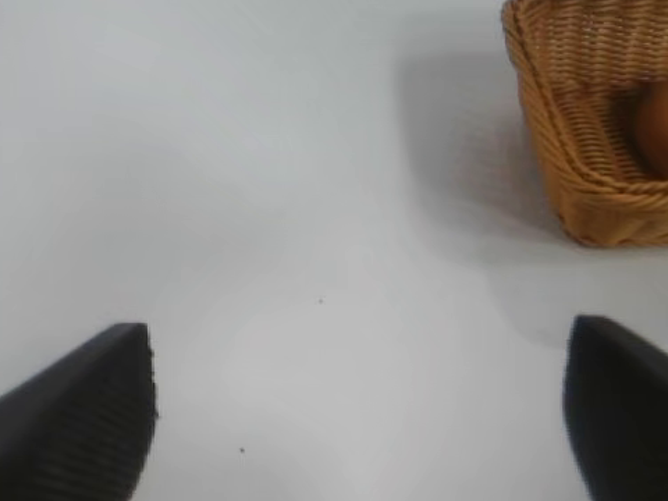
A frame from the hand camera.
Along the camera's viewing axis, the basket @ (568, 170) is 14.7 in out.
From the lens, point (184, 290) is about 16.8 in away.
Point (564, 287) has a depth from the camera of 16.8 in.
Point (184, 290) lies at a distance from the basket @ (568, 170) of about 8.9 in.
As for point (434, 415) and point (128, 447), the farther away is point (434, 415).
